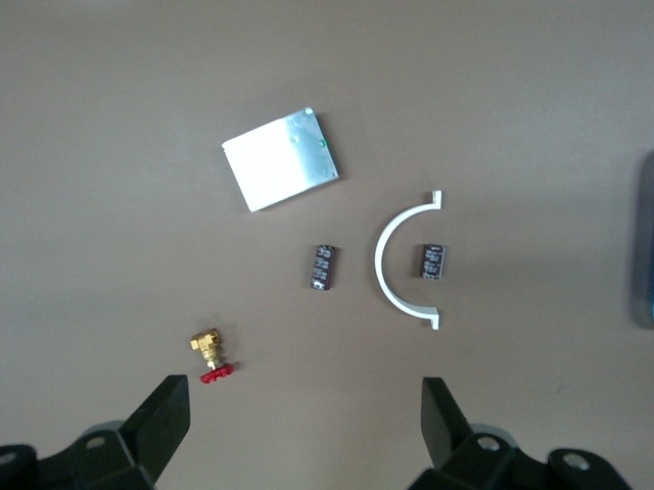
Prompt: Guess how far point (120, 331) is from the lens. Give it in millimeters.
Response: 619

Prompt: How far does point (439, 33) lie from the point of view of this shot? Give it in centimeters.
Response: 53.2

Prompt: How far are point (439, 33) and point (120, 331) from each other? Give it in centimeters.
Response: 64.4

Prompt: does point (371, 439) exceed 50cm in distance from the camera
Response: yes

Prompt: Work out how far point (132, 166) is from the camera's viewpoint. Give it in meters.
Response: 0.577

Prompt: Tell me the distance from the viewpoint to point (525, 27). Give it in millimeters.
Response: 527

